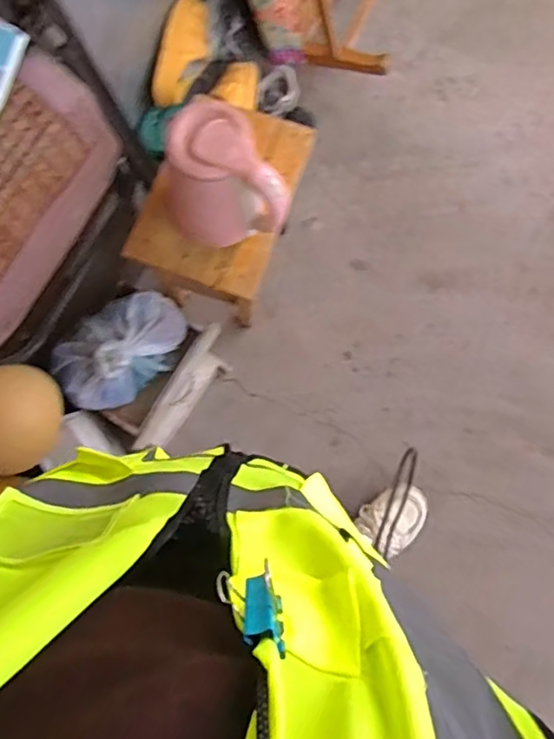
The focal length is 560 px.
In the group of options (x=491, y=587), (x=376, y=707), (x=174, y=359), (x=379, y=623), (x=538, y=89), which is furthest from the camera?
(x=538, y=89)

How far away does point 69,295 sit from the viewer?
1088mm

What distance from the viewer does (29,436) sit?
0.912 meters

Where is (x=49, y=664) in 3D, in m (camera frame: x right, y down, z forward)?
(-0.093, 0.117, 0.247)

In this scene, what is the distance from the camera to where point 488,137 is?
1.464 metres

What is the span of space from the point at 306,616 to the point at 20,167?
70.6 centimetres

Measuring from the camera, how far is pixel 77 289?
110.8cm

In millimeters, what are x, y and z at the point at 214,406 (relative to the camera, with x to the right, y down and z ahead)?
(-150, 78, 1356)

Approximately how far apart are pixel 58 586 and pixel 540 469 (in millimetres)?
1305

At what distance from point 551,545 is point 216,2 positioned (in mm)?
1512

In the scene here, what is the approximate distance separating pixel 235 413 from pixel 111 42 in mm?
869

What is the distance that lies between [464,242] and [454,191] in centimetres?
14.6

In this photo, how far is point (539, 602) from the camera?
1327 millimetres

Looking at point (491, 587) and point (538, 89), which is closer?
point (491, 587)

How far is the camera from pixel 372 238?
140.4cm

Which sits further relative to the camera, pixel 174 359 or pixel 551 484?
pixel 551 484

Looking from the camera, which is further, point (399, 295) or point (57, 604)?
point (399, 295)

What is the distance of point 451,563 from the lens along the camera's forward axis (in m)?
1.363

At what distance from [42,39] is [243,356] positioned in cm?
82.2

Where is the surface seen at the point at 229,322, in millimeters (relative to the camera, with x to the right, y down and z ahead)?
(-116, -120, 1347)

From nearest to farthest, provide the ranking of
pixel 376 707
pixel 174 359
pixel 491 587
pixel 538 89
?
pixel 376 707 → pixel 174 359 → pixel 491 587 → pixel 538 89

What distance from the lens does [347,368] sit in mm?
1391

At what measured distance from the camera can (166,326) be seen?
1.174 m
